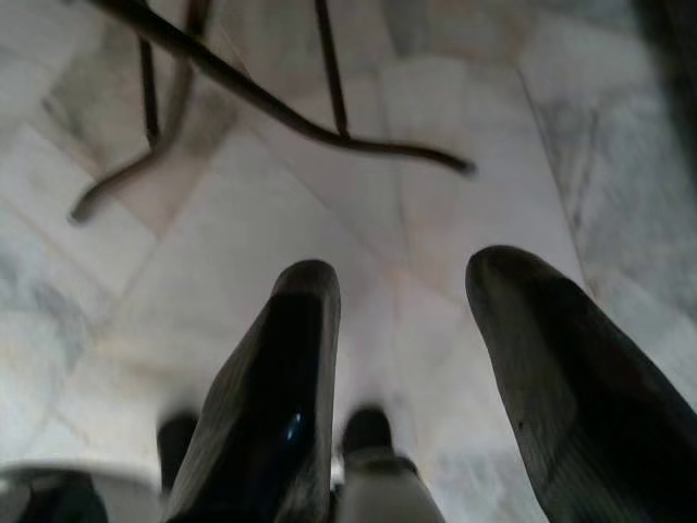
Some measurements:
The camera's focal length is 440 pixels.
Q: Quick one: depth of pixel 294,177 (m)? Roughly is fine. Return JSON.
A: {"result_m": 0.73}
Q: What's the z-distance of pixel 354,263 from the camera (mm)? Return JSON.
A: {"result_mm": 706}
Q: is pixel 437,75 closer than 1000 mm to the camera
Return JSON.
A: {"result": true}
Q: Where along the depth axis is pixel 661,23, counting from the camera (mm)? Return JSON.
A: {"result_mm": 859}
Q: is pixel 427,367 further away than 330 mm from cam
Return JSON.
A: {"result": true}
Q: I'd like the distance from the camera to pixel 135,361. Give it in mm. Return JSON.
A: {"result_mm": 676}
